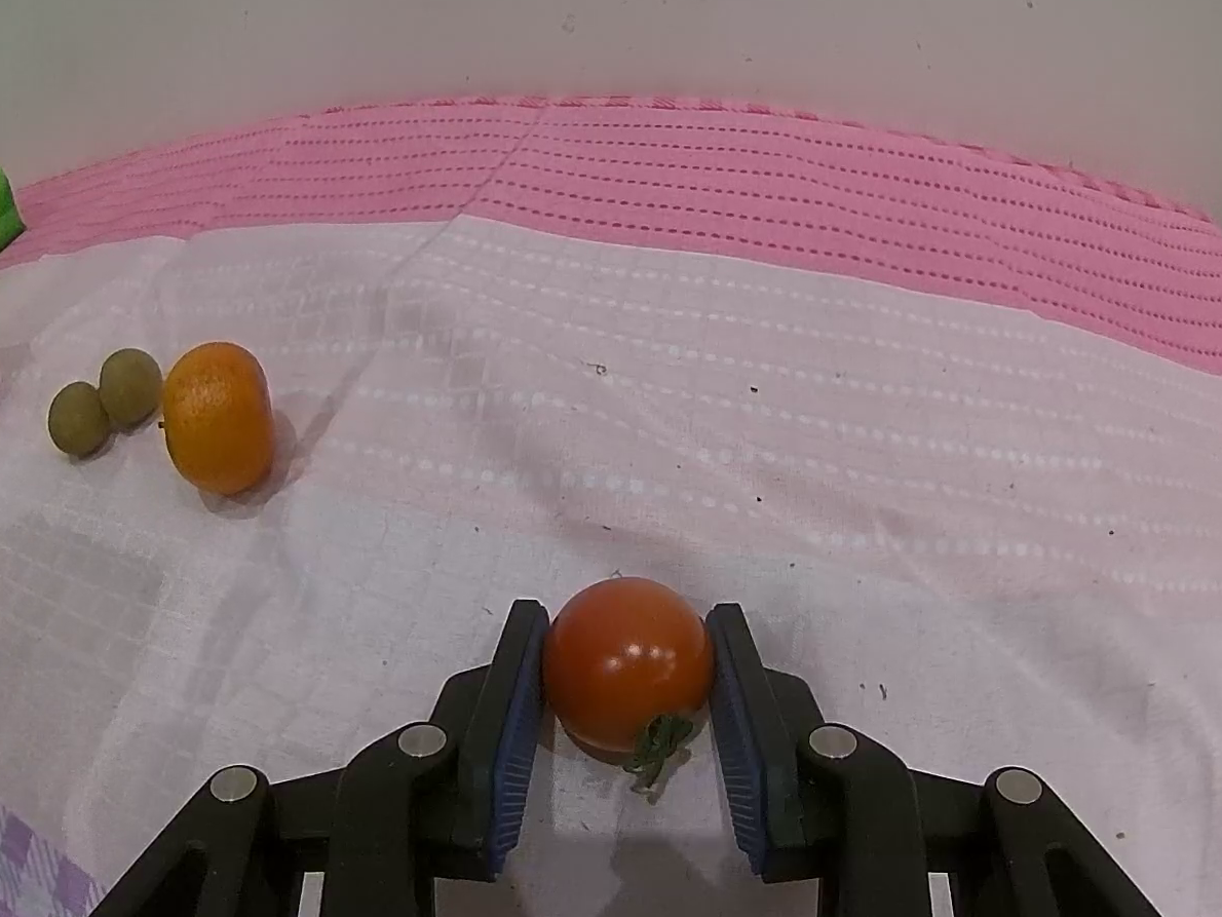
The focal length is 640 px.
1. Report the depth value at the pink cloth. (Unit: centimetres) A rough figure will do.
25 cm from the camera.
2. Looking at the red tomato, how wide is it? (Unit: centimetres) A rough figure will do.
roughly 3 cm
